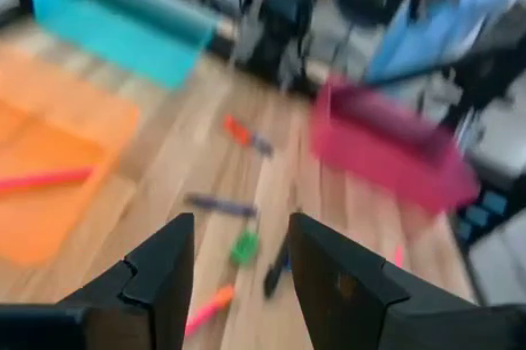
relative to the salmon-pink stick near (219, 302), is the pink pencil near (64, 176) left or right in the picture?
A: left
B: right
A
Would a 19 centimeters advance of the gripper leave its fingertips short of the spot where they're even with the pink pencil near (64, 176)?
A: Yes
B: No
A
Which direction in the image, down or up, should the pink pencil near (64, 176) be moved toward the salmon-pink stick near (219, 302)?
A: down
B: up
A
